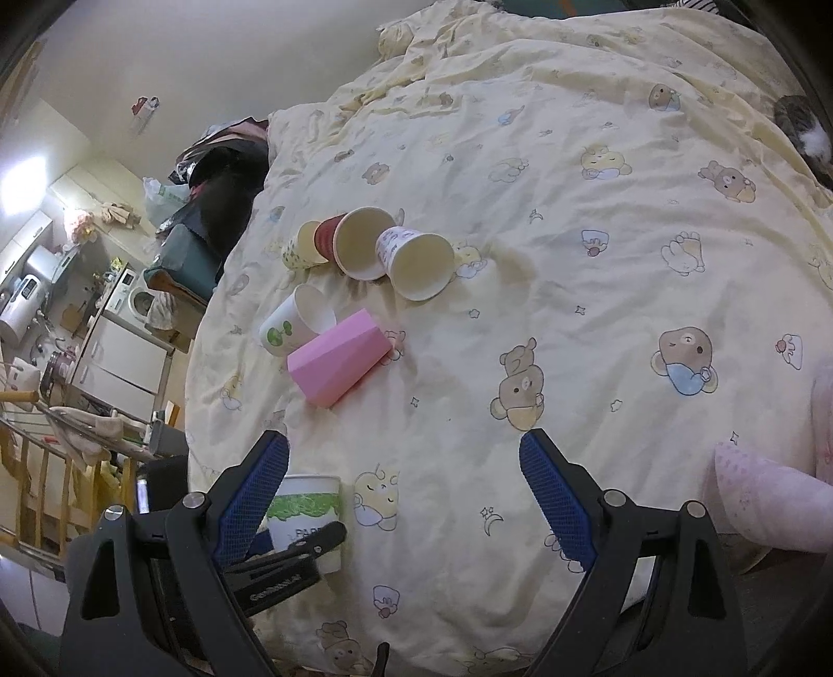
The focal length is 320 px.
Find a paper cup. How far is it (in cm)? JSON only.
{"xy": [305, 316], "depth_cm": 34.3}
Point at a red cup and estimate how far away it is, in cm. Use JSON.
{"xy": [325, 231], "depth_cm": 37.1}
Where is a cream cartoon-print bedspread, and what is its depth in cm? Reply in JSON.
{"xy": [638, 299], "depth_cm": 19.7}
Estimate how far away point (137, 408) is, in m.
1.842
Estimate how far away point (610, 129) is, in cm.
26.6
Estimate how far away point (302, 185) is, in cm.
64.7
